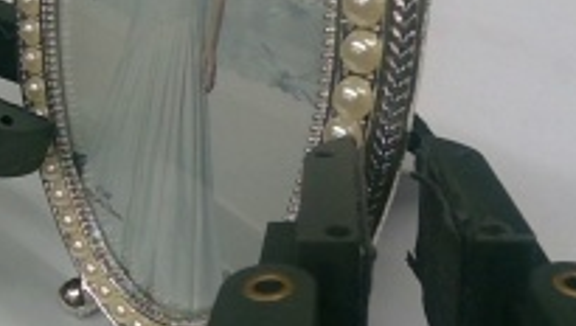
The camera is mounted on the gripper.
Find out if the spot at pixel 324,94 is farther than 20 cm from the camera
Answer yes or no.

no

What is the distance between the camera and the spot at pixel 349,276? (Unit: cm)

It's about 7.2 cm away.

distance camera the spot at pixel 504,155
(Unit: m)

About 0.227 m.

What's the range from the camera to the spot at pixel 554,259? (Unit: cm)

The spot at pixel 554,259 sits about 19.2 cm away.

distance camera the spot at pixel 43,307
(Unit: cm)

I'd estimate 19.8 cm.

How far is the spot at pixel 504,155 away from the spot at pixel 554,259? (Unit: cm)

About 4.9 cm, straight-line.

